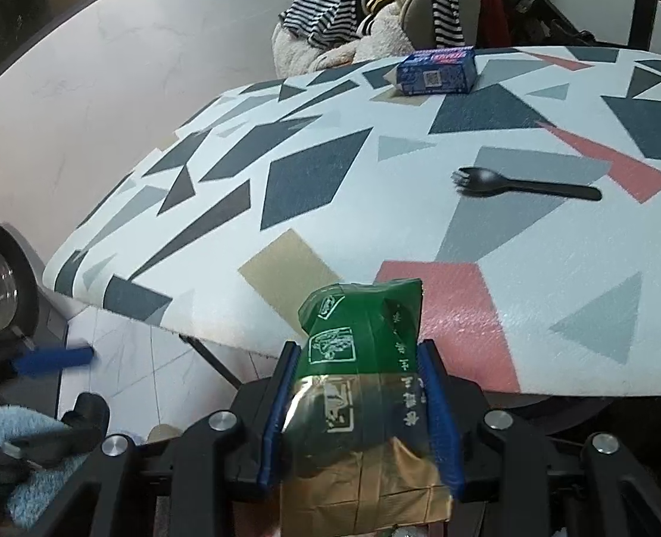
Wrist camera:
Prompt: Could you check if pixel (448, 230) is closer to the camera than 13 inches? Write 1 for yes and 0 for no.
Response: 1

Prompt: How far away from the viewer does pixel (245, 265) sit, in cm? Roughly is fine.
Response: 26

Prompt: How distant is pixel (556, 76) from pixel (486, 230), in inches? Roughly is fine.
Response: 12

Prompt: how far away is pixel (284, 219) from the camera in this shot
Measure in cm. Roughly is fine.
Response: 29

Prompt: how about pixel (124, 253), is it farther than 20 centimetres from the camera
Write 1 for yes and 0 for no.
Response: 1

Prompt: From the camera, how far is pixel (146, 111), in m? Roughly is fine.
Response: 1.07

